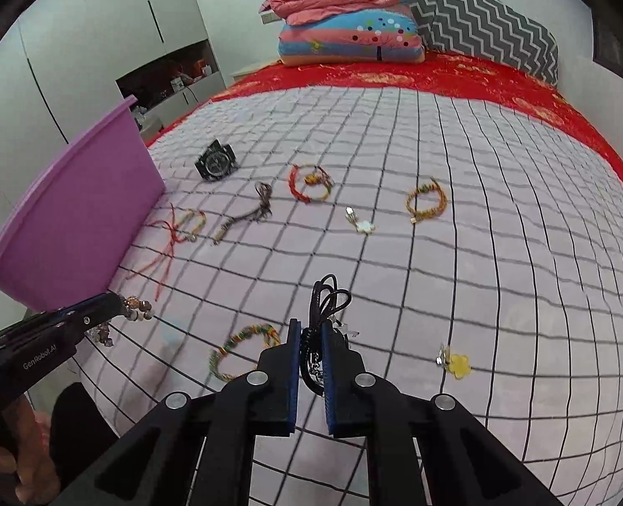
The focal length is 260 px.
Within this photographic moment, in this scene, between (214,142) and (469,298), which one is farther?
(214,142)

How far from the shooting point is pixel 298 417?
0.160 m

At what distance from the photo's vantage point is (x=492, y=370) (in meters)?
0.153

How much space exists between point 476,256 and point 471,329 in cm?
7.9

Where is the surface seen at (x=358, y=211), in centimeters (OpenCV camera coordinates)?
(5.3, -4.7, 28.3)

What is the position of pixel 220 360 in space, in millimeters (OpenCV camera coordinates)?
(-79, 92, 199)

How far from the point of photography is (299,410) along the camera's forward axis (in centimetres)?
16.3

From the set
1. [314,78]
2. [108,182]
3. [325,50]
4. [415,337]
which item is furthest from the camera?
[325,50]

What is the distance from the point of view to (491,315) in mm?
180

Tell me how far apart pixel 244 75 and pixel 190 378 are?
195.4 cm

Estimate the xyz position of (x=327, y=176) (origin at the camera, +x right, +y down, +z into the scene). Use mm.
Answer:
(21, -101, 329)

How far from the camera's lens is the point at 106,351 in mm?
215

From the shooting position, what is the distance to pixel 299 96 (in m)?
0.586

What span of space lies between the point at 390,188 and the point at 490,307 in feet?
0.595

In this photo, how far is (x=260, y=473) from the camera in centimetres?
13.4

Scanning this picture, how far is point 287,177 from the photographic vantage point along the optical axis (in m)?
0.344

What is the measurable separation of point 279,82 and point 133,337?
0.912 metres

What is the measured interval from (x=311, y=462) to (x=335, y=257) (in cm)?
18.1

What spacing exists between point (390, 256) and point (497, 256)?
0.117 meters

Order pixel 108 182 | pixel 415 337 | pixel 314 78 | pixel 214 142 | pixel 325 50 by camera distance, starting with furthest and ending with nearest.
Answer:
1. pixel 325 50
2. pixel 314 78
3. pixel 214 142
4. pixel 108 182
5. pixel 415 337

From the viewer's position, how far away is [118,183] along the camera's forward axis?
0.932ft

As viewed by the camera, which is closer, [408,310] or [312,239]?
[408,310]

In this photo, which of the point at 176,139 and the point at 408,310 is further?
the point at 176,139
